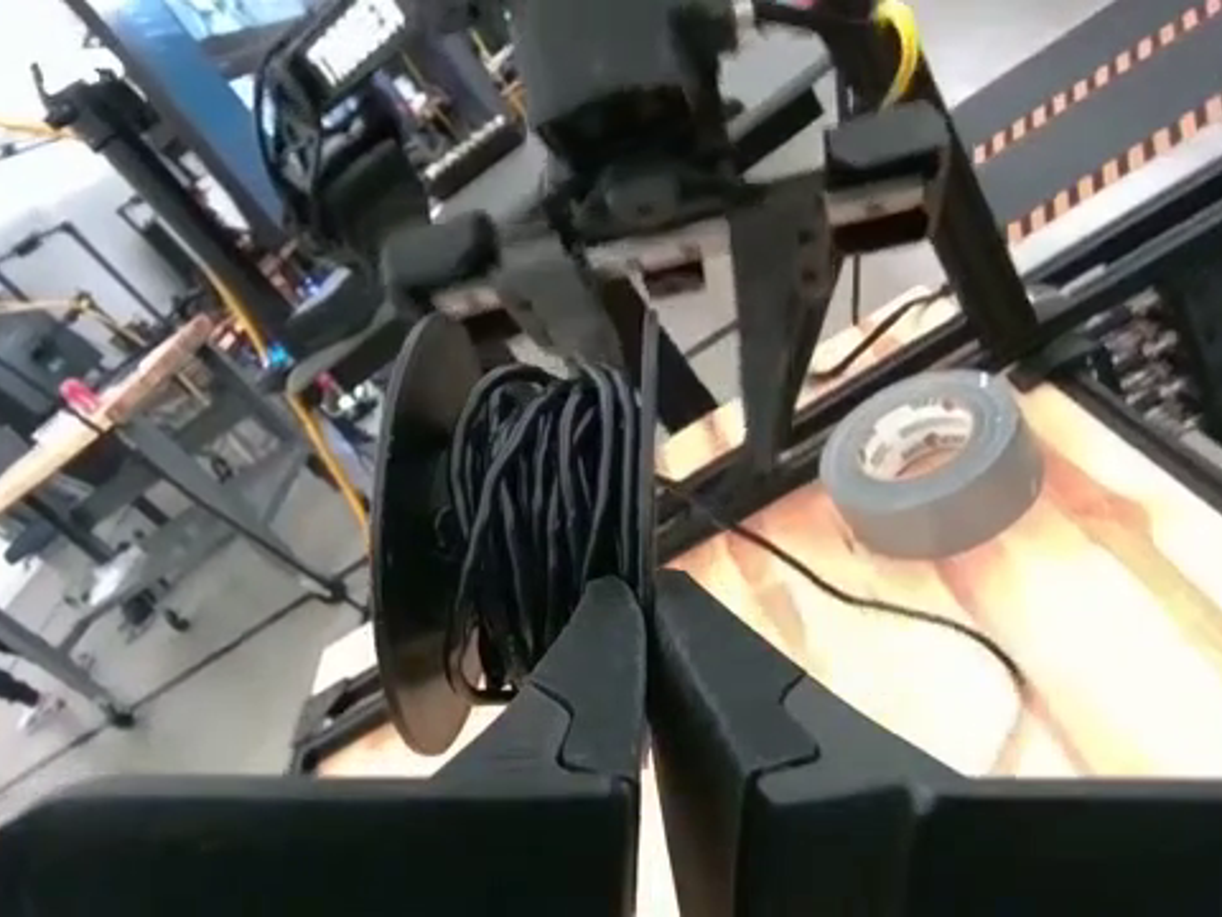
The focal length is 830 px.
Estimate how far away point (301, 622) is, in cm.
298.1
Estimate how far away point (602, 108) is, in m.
0.233
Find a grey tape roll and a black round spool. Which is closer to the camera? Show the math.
Grey tape roll: pixel (933, 459), depth ≈ 54.4 cm
Black round spool: pixel (441, 370), depth ≈ 13.5 cm
Depths: 13.5 < 54.4
Closer to the camera: black round spool
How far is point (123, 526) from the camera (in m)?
3.636
